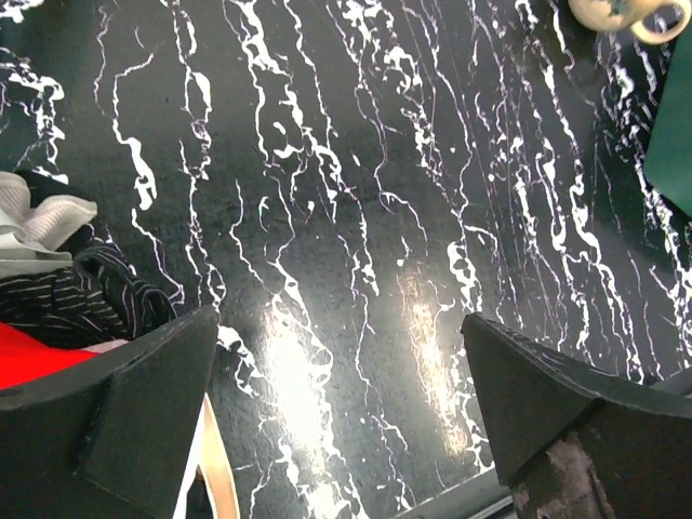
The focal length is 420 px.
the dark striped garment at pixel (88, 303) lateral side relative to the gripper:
left
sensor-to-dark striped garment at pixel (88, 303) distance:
20.8 cm
